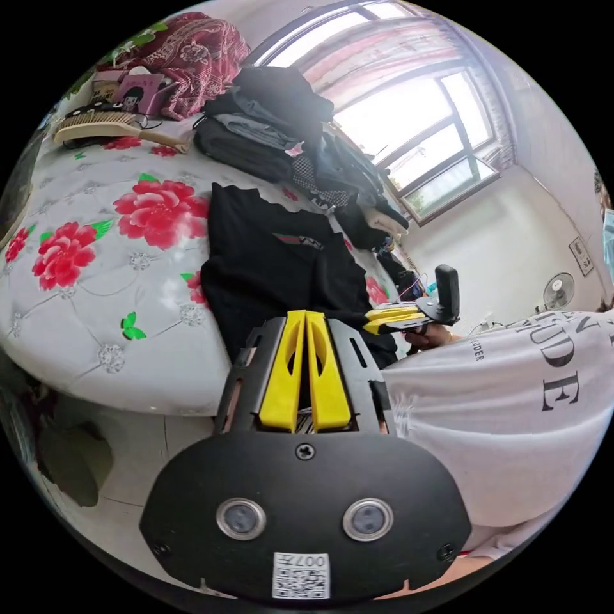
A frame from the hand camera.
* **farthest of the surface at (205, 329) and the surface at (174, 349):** the surface at (205, 329)
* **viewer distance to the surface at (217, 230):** 29.9 cm
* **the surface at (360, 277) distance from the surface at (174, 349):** 59.3 cm
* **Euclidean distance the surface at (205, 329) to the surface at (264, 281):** 14.3 cm
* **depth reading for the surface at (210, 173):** 38.0 cm
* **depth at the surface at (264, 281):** 33.0 cm
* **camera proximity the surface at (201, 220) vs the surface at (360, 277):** the surface at (201, 220)
